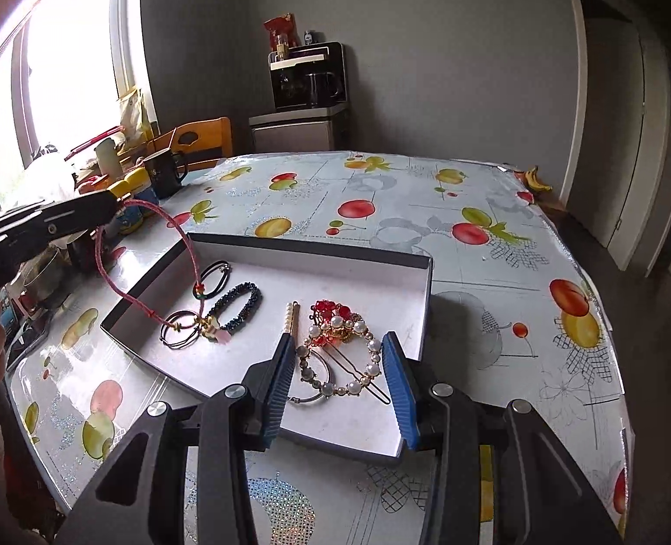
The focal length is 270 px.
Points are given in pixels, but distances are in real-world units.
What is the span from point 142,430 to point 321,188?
1.473 ft

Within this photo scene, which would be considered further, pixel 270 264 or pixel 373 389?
pixel 270 264

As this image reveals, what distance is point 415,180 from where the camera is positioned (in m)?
0.458

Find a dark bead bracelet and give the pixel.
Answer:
(240, 304)

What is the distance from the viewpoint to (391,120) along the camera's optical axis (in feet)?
3.960

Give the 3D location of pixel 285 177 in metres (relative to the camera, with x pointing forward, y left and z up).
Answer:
(0.525, 0.104, 0.198)

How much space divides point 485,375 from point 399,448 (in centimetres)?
10.5

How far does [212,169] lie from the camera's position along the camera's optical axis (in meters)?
0.659

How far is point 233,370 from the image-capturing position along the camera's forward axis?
199 millimetres

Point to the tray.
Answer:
(420, 304)

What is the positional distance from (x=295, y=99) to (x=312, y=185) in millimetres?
1064

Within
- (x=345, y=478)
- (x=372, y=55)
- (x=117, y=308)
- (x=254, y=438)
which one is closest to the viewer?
(x=254, y=438)

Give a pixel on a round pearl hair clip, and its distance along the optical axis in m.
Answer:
(340, 360), 0.199 m

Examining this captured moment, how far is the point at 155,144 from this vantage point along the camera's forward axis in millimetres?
753

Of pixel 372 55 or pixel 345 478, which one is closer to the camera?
pixel 345 478

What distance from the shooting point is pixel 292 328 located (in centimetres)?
22.4

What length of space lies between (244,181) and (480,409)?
1.916 feet

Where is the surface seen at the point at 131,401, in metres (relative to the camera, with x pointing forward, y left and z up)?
(0.173, 0.189, -0.118)

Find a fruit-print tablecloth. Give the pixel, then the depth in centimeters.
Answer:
(427,199), 39.5 centimeters

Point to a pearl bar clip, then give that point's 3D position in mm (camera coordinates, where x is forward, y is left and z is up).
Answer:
[291, 315], at (234, 40, -38)

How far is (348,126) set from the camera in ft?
4.128

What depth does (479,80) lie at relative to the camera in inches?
36.05

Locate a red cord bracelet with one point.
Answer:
(135, 269)
